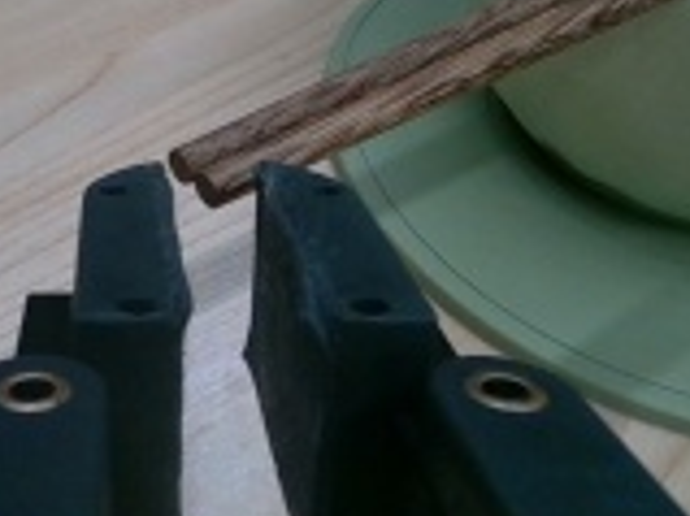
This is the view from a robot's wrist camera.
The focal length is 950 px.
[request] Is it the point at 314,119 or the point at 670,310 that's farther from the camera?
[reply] the point at 670,310
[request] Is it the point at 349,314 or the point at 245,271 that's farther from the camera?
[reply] the point at 245,271
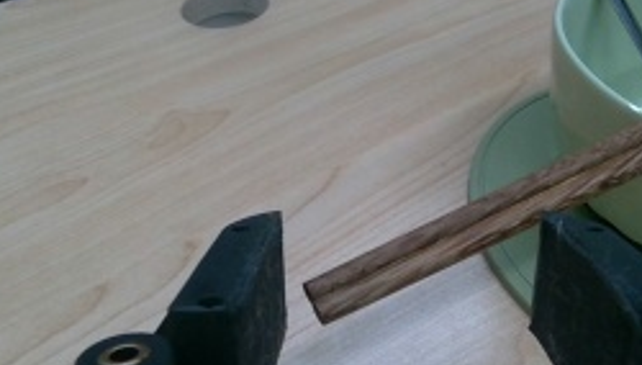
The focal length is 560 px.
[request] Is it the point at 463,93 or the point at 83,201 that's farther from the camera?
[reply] the point at 463,93
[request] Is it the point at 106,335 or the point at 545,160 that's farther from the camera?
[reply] the point at 545,160
